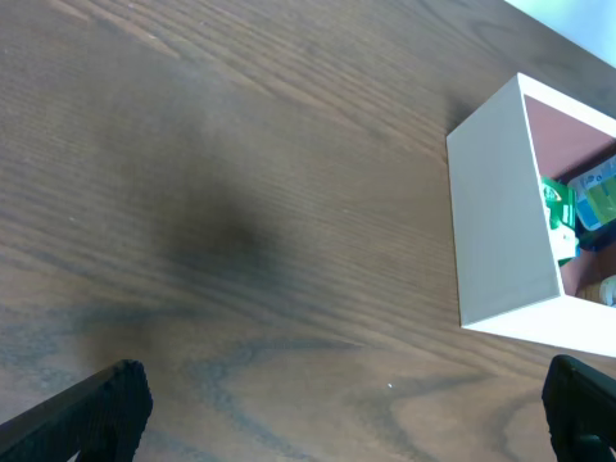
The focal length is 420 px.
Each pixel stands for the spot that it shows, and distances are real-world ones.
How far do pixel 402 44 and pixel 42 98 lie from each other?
1.088 ft

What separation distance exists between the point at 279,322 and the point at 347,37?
286mm

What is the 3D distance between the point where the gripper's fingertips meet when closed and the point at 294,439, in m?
0.169

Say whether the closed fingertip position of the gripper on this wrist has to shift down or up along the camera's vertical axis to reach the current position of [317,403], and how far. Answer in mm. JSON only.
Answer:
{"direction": "down", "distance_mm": 71}

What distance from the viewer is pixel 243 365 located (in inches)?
9.68

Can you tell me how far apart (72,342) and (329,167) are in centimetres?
20.4

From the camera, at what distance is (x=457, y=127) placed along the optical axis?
38.1 centimetres

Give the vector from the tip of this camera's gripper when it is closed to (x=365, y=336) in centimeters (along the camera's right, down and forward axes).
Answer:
(3.4, 3.8, 18.7)

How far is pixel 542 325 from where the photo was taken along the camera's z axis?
292 mm

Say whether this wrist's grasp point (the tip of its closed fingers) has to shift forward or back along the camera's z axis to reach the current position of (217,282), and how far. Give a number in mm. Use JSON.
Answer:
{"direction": "forward", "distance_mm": 165}

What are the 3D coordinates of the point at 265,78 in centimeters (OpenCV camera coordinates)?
(-3.4, -12.3, 34.0)

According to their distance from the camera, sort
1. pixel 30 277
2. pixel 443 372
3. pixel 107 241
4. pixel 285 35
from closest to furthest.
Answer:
pixel 30 277 → pixel 107 241 → pixel 443 372 → pixel 285 35

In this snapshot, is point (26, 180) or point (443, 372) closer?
point (26, 180)

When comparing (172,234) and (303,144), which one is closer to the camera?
(172,234)

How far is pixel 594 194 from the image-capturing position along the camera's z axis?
0.372 meters

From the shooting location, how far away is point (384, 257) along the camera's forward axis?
314 mm

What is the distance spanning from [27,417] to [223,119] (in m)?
0.265

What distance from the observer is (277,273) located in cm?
27.7

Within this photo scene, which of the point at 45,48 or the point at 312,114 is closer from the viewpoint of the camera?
the point at 45,48

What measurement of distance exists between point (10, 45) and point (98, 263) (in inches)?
6.07

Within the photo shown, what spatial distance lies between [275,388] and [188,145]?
6.63 inches

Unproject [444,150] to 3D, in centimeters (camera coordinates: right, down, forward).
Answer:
(13.1, -7.7, 39.0)

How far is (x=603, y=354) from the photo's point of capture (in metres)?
0.355

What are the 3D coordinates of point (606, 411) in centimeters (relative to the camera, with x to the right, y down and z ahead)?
(5.3, 3.2, 7.0)

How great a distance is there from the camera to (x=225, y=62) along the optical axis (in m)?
0.331

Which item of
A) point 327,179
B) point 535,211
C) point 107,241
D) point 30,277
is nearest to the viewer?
point 30,277

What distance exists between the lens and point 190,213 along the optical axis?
0.888ft
